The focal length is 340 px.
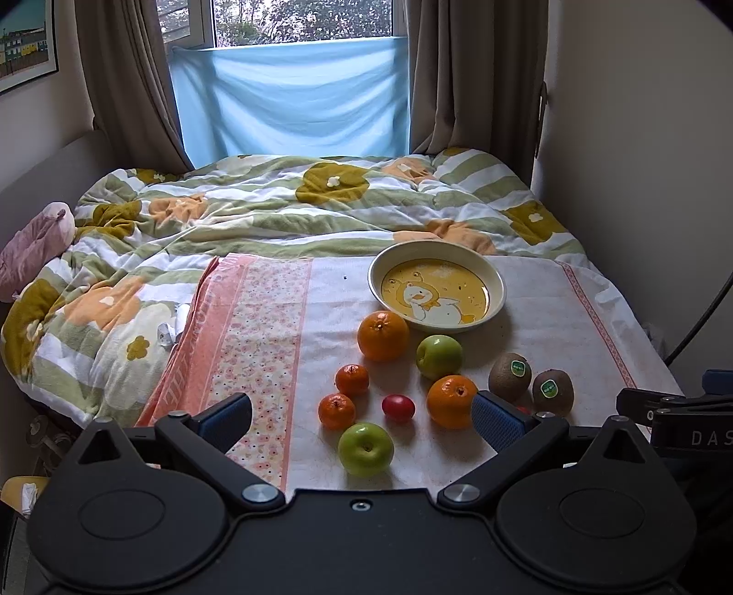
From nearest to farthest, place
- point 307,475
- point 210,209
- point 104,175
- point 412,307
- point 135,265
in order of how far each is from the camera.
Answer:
point 307,475 → point 412,307 → point 135,265 → point 210,209 → point 104,175

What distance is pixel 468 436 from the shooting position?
33.6 cm

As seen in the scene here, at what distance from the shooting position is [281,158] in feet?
3.98

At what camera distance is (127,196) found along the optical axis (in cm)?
107.8

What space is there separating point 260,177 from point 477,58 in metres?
1.00

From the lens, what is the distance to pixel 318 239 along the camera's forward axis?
0.92 m

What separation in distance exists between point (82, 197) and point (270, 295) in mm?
1187

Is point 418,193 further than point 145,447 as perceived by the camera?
Yes

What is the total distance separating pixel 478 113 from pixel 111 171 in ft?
5.60

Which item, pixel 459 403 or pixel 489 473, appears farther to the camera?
pixel 459 403

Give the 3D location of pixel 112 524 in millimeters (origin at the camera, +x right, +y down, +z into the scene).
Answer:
(-46, 38, 42)

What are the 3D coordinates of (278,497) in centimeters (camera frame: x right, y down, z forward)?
(-1.6, 3.6, 6.0)

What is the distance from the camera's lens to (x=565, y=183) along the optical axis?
3.798ft

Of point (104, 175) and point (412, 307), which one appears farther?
point (104, 175)

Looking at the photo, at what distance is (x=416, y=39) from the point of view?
3.362 feet

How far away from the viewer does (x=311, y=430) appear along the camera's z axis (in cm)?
34.7

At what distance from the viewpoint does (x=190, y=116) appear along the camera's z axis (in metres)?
1.35

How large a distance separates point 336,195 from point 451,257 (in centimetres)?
64.8

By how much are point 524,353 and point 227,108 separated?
1673 mm

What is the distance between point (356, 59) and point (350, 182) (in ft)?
2.48

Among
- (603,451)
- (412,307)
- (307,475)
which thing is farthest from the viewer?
(412,307)

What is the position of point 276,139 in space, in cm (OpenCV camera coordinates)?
(-41.6, -88.1, 148.8)

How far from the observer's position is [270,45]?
1.16 meters
